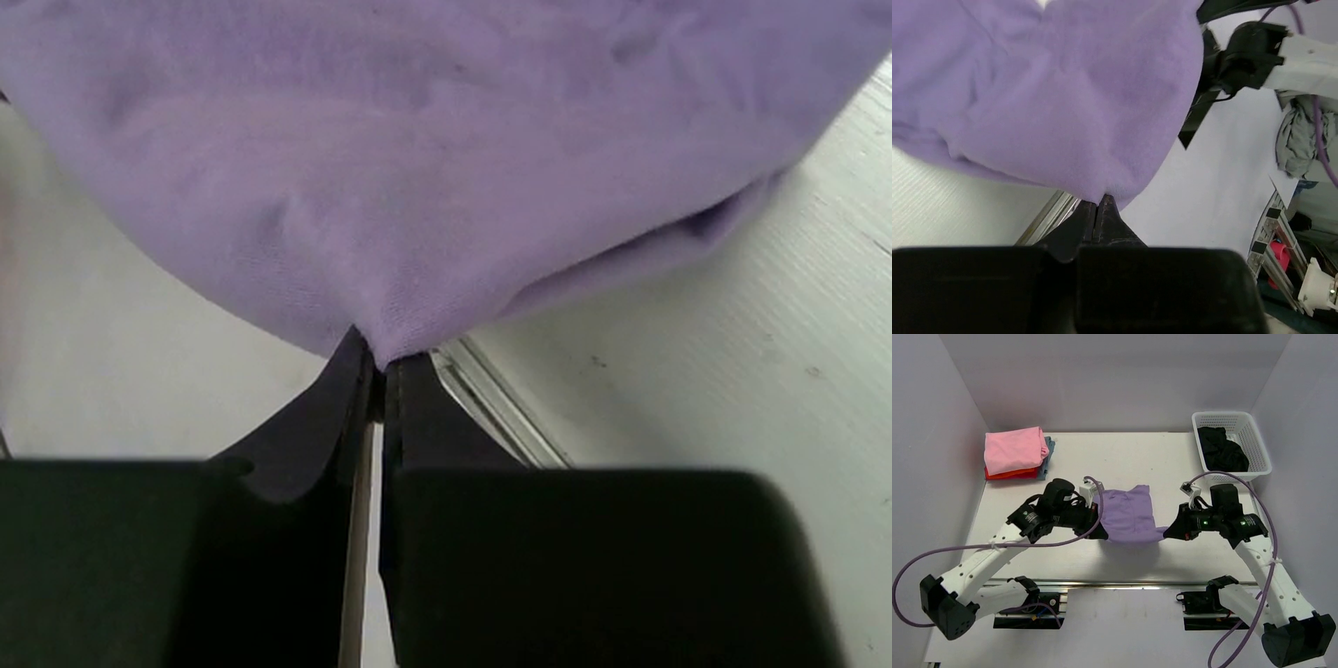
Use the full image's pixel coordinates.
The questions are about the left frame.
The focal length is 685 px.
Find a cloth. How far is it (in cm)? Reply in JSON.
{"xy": [436, 76], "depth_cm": 27.4}
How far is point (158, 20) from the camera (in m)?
0.206
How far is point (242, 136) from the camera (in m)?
0.177
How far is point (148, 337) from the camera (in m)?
0.530
